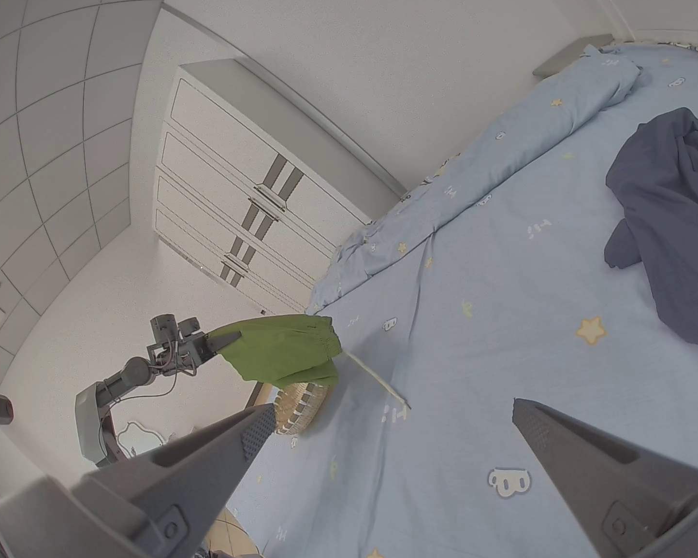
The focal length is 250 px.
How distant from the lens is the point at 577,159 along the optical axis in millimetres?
365

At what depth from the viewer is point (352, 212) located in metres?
1.425

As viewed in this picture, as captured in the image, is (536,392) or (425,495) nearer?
(536,392)

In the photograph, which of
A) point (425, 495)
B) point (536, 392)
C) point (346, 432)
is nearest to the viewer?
point (536, 392)

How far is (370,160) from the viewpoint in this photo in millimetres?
1654

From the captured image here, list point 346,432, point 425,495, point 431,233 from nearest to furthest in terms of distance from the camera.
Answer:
point 425,495, point 346,432, point 431,233

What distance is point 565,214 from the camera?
0.331m

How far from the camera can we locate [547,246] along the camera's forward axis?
13.16 inches

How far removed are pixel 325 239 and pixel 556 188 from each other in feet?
4.504

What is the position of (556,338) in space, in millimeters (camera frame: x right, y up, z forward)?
(258, -76, 243)

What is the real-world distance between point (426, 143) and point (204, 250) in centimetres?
197.8

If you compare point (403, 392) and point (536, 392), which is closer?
point (536, 392)

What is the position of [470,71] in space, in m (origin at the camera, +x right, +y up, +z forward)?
(0.653, 1.212, 1.078)

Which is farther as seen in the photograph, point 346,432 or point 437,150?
point 437,150

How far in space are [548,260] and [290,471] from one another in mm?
750

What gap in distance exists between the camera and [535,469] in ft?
0.569

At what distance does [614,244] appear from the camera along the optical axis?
0.213m

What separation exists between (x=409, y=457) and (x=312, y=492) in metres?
0.278

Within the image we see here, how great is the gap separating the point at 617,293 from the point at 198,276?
4051mm

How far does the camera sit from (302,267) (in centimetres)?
188.5

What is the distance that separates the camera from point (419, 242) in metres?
0.765

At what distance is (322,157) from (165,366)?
1348 mm

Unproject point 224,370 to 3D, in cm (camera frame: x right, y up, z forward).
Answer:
(-165.5, -116.6, 304.0)
